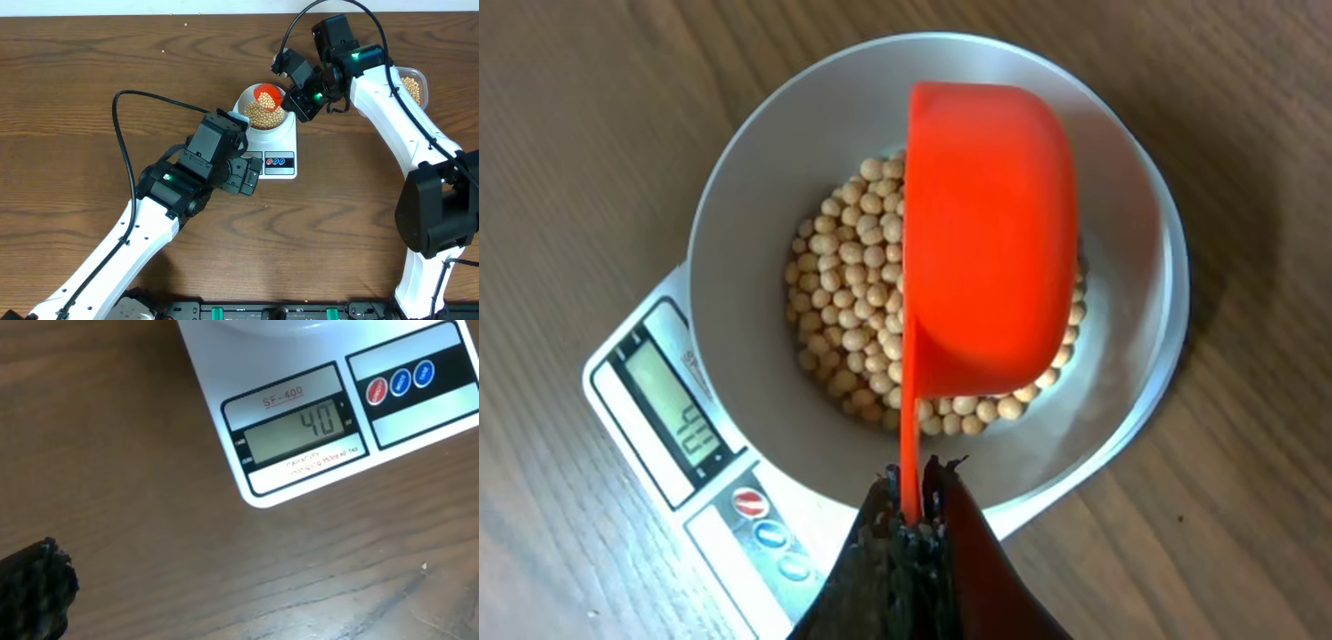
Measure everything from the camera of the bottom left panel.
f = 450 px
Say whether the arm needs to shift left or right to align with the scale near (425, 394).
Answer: For the scale near (425, 394), it's right.
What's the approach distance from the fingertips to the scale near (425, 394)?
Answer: 0.166 metres along the approach axis.
